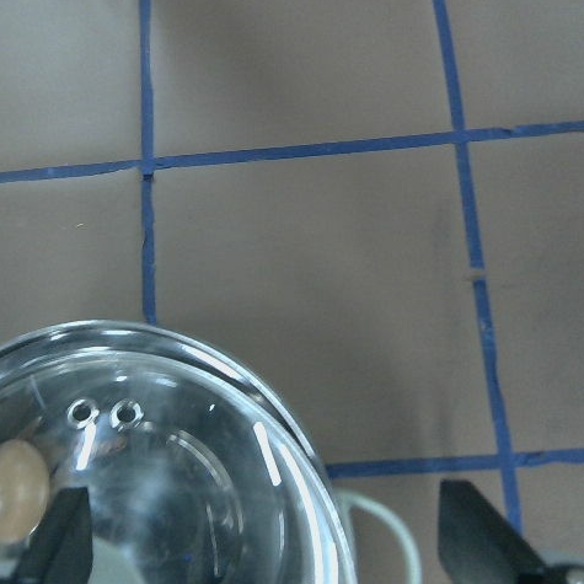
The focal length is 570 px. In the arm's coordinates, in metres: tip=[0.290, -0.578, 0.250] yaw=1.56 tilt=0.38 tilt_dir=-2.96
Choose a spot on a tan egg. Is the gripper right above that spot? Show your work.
Tan egg: at (11, 489)
Going straight down, the gripper lands at: (266, 464)
Error right in the image ≈ -0.154 m
Error up in the image ≈ -0.010 m
Image right, in the arm's axes = (cos(yaw), sin(yaw)) = (cos(1.56), sin(1.56)) = (0.011, 1.000)
Image up, in the arm's axes = (-sin(yaw), cos(yaw)) = (-1.000, 0.011)
Move = error right × image right + error up × image up = -0.154 × (0.011, 1.000) + (-0.010) × (-1.000, 0.011) = (0.008, -0.154) m
New position = tip + move = (0.290, -0.578) + (0.008, -0.154) = (0.298, -0.732) m
Distance to move = √(0.008² + (-0.154)²) = 0.154 m
Lined up (within 0.02 m)? 0.154 ≥ 0.02, so no
